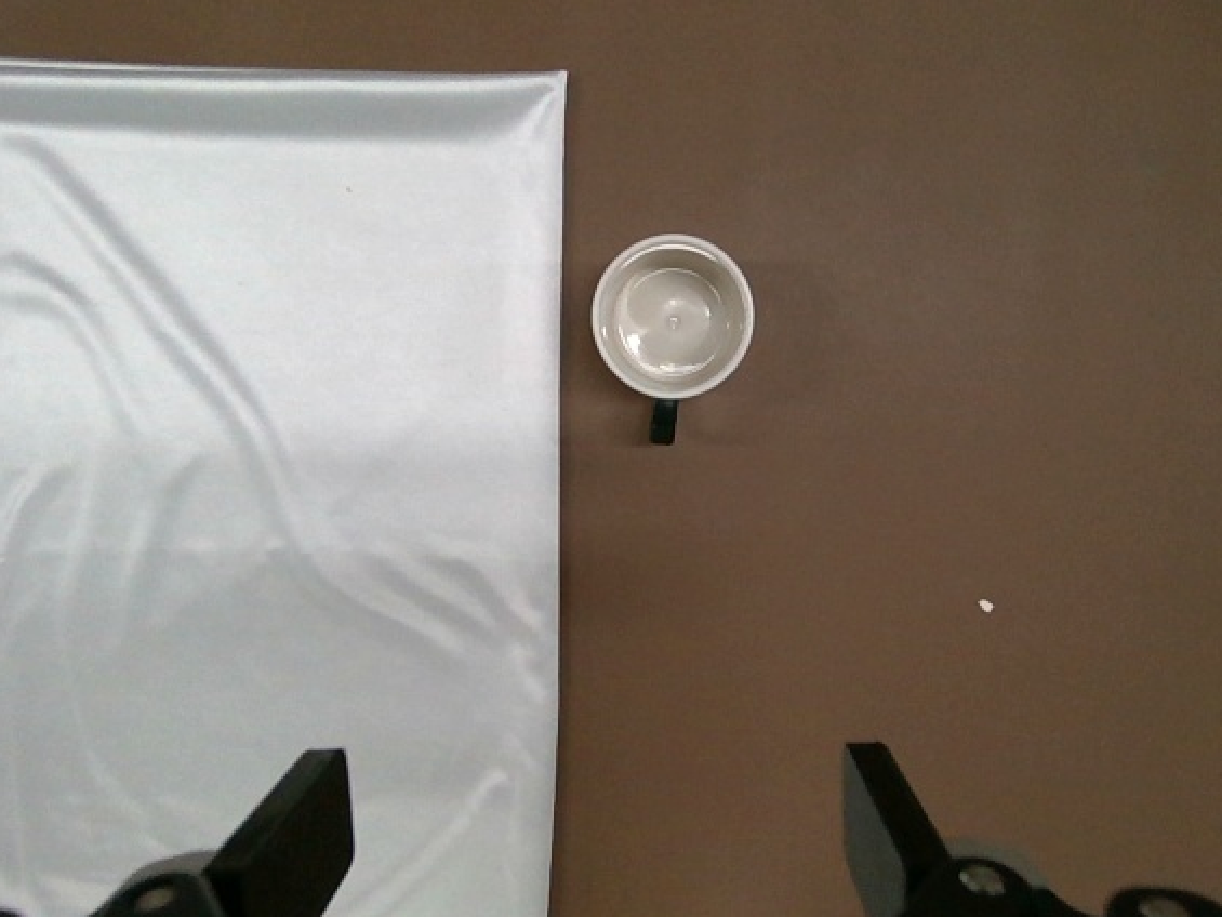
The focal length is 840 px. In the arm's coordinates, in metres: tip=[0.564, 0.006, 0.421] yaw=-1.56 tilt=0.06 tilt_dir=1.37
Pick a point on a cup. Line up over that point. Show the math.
Cup: pixel (671, 308)
Spot straight below the gripper: (666, 475)
Error right in the picture ≈ 0.004 m
Error up in the picture ≈ 0.115 m
Picture right, in the arm's axes = (cos(yaw), sin(yaw)) = (cos(-1.56), sin(-1.56)) = (0.011, -1.000)
Picture up, in the arm's axes = (-sin(yaw), cos(yaw)) = (1.000, 0.011)
Move = error right * picture right + error up * picture up = 0.004 * (0.011, -1.000) + 0.115 * (1.000, 0.011) = (0.115, -0.003) m
Target = tip + move = (0.564, 0.006) + (0.115, -0.003) = (0.679, 0.003) m
Distance to move = sqrt(0.115^2 + (-0.003)^2) = 0.115 m
Lined up before the move (within 0.02 m)? 0.115 >= 0.02, so no
